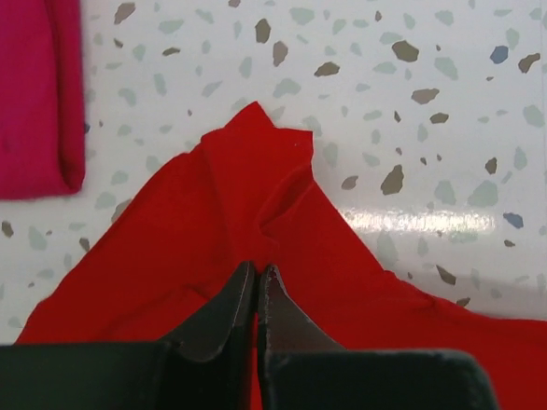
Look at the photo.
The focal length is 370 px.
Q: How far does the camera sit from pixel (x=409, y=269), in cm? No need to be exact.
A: Its depth is about 26 centimeters.
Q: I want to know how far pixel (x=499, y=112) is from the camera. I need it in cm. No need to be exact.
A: I'd estimate 27 centimeters.
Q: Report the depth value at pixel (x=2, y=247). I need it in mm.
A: Roughly 286 millimeters.
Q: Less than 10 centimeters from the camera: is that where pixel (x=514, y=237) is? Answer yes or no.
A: No.
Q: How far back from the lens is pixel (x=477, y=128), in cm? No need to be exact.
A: Roughly 27 centimeters.
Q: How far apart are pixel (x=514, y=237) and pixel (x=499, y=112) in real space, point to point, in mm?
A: It comes to 94 millimeters.
